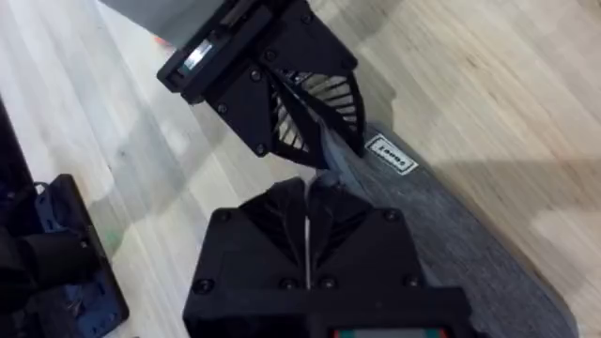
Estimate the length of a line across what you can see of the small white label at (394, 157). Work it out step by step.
True size ≈ 3.6 cm
Edge pixels: (371, 139), (410, 170)
Apparent size = √((410 − 371)² + (170 − 139)²) = 50 px
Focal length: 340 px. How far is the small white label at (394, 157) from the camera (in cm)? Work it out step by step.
Distance from the camera = focal length × true size / apparent size = 340 × 3.6 / 50 = 24.5 cm
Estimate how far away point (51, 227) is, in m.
0.435
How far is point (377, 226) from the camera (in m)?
0.134
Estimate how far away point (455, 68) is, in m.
0.271
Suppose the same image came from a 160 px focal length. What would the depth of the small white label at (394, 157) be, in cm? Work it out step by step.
Distance from the camera = focal length × true size / apparent size = 160 × 3.6 / 50 = 11.5 cm
